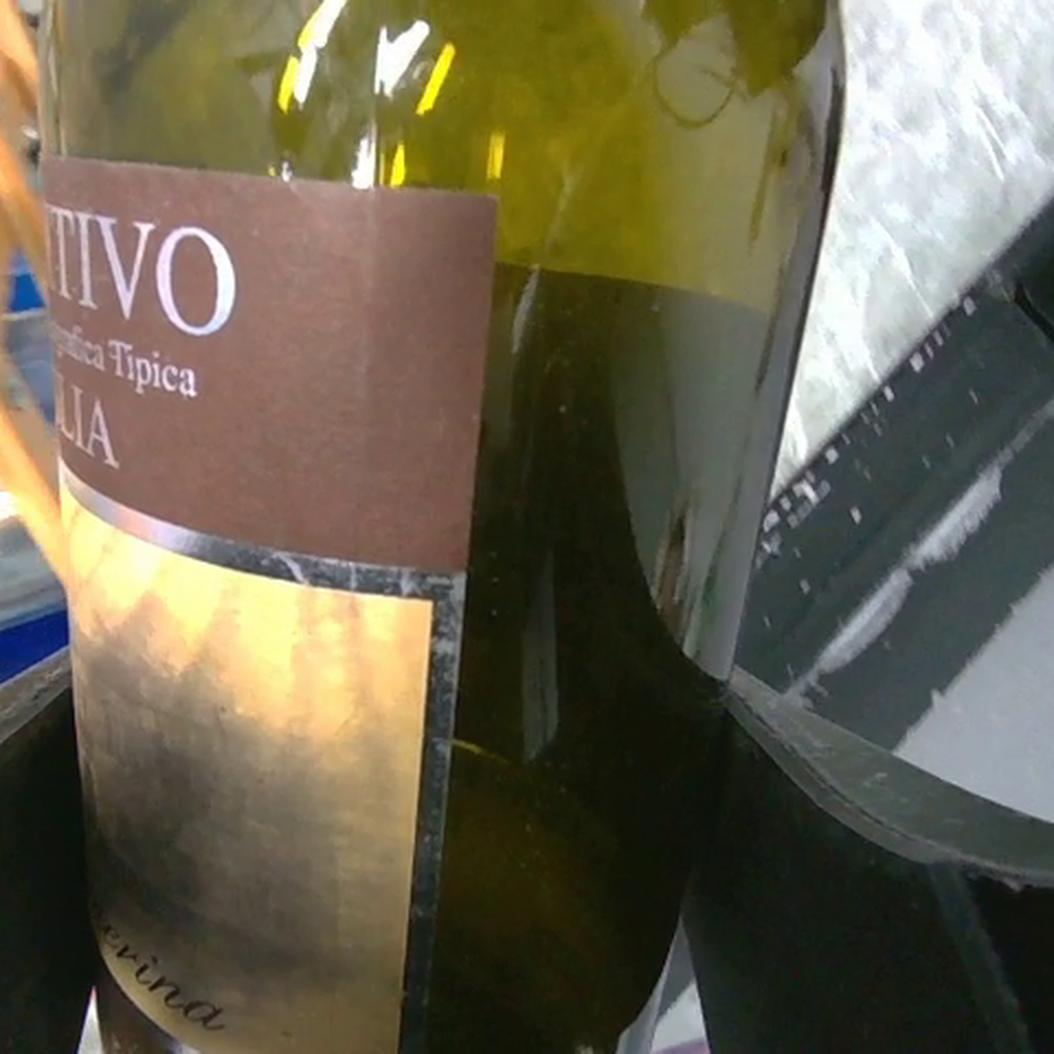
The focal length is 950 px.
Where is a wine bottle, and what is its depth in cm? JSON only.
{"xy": [438, 218], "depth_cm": 6.4}
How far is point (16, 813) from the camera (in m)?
0.10
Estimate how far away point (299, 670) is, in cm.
7.5
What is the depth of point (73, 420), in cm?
8.0
